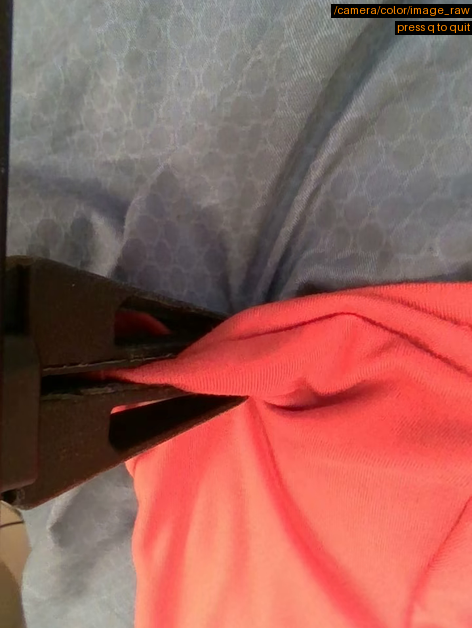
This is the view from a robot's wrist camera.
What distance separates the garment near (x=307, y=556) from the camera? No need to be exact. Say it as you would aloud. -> twelve centimetres
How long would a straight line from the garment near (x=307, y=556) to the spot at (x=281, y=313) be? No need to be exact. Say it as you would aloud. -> seven centimetres
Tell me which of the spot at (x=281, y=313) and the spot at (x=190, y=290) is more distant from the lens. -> the spot at (x=190, y=290)
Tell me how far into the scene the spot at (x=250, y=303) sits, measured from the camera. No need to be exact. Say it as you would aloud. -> twelve centimetres
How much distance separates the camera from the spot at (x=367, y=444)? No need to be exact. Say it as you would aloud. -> ten centimetres
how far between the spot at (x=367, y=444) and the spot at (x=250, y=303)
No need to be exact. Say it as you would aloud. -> five centimetres
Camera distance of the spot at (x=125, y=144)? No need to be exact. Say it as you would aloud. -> twelve centimetres
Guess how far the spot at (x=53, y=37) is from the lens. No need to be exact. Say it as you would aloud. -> fourteen centimetres
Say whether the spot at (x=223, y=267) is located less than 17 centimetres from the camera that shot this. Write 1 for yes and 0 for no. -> 1
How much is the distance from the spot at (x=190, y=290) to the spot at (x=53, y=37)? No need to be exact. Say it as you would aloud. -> ten centimetres
